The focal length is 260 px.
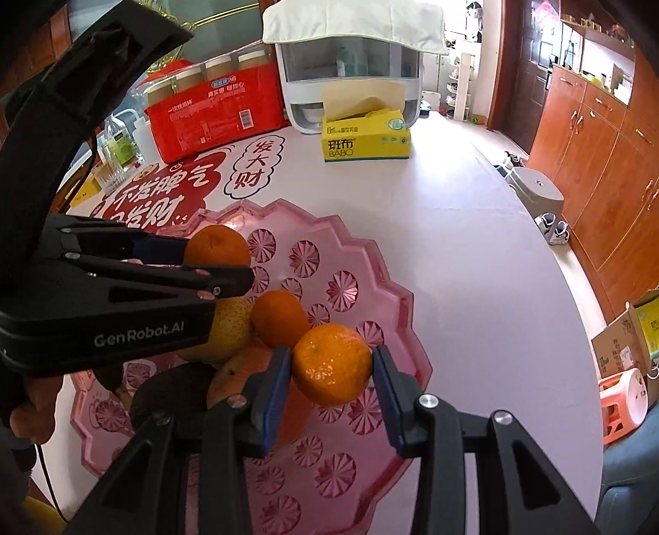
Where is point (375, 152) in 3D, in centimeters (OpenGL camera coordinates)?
(6.9, 17.5, -36.2)

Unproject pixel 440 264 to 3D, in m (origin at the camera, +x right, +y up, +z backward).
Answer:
(0.111, 0.004, -0.242)

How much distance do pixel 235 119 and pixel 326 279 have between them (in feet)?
1.450

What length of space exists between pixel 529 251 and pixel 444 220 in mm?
117

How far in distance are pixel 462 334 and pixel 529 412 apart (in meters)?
0.098

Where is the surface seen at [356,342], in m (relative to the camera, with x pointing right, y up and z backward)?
(0.012, -0.033, -0.109)

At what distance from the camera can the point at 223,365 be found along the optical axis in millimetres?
155

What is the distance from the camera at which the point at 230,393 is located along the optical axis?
12.3cm

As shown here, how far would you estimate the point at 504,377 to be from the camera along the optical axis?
166 millimetres

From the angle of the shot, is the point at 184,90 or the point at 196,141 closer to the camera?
the point at 184,90

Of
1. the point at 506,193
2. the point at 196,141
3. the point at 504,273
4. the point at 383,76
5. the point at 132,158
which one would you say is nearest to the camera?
the point at 504,273

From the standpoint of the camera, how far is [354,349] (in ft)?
0.346

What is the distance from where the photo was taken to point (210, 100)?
394 millimetres

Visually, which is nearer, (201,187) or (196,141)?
(201,187)

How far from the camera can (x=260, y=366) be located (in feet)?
0.445

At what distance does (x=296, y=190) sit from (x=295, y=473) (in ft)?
1.038

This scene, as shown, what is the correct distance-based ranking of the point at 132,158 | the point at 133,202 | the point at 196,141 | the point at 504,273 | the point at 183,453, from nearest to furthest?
1. the point at 183,453
2. the point at 504,273
3. the point at 133,202
4. the point at 196,141
5. the point at 132,158

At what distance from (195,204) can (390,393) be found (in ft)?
1.243

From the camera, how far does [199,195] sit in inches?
14.36

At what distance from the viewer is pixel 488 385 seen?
165 mm

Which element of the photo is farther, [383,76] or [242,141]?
[242,141]

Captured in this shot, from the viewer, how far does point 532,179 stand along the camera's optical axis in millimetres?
891

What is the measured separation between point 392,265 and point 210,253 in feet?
0.554
